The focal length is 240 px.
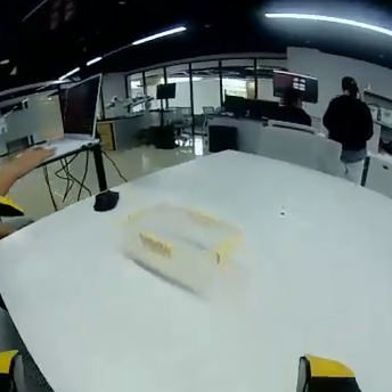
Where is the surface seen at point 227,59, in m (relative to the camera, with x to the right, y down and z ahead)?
(0.825, -3.136, 4.855)

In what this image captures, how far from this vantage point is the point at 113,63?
5594 mm

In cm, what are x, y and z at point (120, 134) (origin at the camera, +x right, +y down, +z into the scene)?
(-154.9, -136.7, 483.3)

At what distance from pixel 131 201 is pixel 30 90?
5792 mm

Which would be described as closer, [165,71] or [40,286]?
[40,286]

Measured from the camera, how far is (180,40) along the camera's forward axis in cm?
497.8

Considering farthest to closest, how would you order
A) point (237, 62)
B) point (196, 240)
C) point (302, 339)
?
point (237, 62) → point (196, 240) → point (302, 339)

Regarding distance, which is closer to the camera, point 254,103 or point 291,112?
point 291,112

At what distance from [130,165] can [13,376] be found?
3.812 meters

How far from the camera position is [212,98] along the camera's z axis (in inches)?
205.46

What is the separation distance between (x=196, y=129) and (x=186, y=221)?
5207 millimetres

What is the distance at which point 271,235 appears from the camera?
0.491 metres

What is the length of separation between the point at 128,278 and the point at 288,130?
110.2 centimetres

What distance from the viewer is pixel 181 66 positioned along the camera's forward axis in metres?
5.259

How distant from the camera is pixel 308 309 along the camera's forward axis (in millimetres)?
302

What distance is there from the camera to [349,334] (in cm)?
25.1

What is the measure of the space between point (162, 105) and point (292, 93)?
3305mm

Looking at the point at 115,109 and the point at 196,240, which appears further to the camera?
the point at 115,109

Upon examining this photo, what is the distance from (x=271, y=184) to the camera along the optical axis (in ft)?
2.613

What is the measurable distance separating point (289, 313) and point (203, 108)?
5504mm

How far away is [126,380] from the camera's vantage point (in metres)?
0.194

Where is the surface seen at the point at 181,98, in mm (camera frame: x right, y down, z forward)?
(-261, -2361, 5464)

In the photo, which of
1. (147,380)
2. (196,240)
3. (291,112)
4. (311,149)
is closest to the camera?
(147,380)
